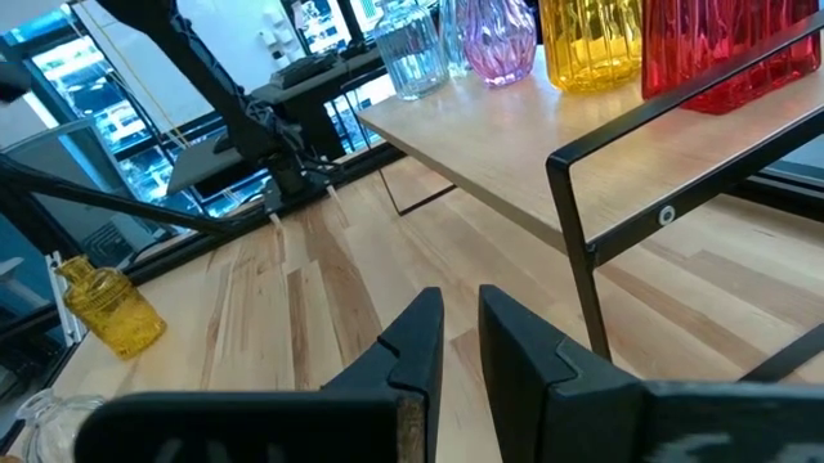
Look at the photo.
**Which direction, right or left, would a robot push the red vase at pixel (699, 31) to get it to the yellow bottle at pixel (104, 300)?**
Left.

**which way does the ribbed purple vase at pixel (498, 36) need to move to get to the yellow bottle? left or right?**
Left.

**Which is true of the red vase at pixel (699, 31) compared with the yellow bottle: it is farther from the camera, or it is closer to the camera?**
Closer.

